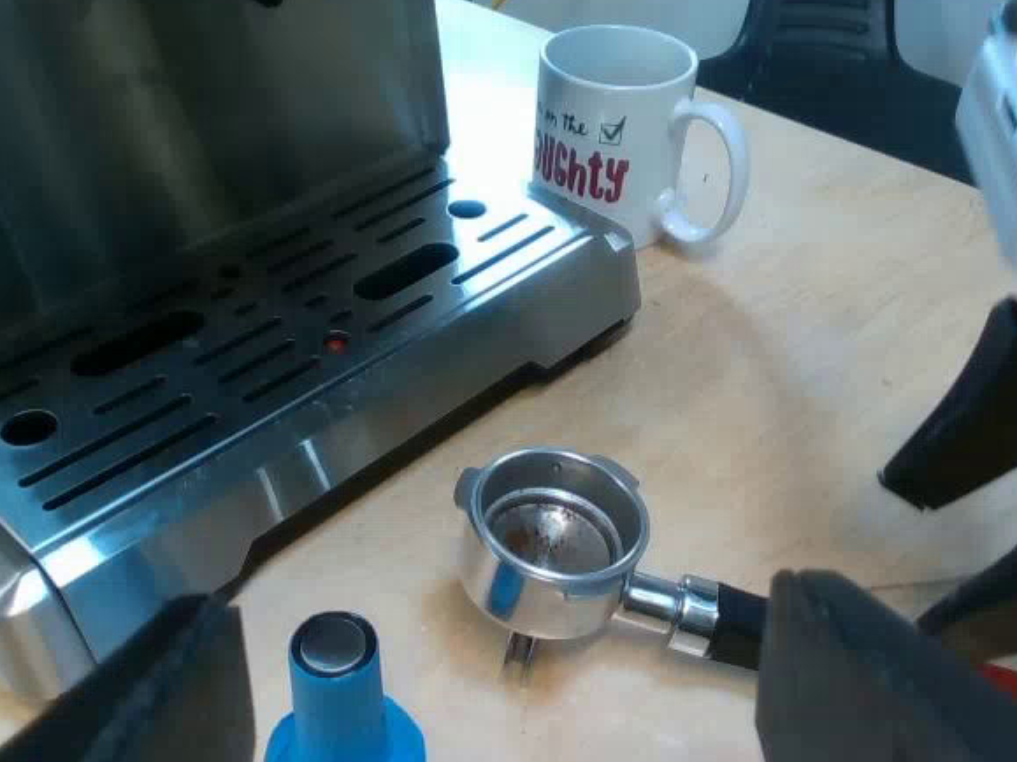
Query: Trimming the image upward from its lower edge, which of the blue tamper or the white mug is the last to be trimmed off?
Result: the white mug
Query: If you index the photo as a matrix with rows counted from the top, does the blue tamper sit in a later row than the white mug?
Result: yes
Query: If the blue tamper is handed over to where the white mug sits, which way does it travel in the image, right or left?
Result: right
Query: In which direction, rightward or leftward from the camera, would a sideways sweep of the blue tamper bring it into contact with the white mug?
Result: rightward
